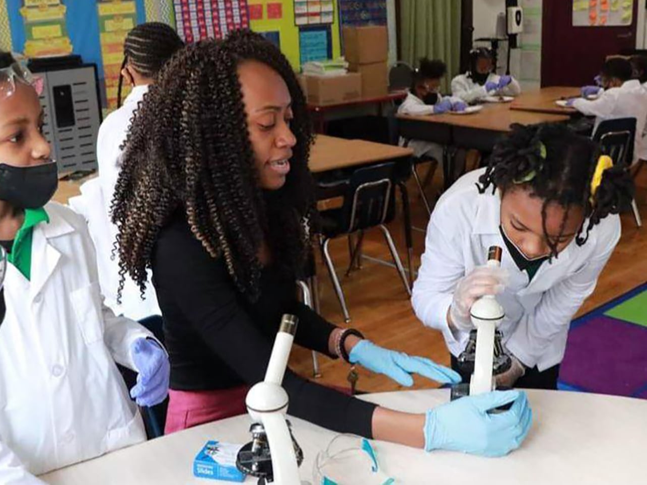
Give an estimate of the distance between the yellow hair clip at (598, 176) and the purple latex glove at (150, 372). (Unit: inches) The direct distance between the yellow hair clip at (598, 176) and the purple latex glove at (150, 372) works out to 35.8 in.
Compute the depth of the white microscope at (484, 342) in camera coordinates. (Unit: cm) The distance between the lens and the white microscope at (484, 342) is 189.2 cm.
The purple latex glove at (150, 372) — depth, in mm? The camera sees the purple latex glove at (150, 372) at a depth of 2078 mm.
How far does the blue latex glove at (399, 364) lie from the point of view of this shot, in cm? The camera is separated from the blue latex glove at (399, 364) by 205.7 cm.
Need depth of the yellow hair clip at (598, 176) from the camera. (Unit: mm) From the viewpoint of this photo, the yellow hair clip at (598, 176) is 2128 mm away.
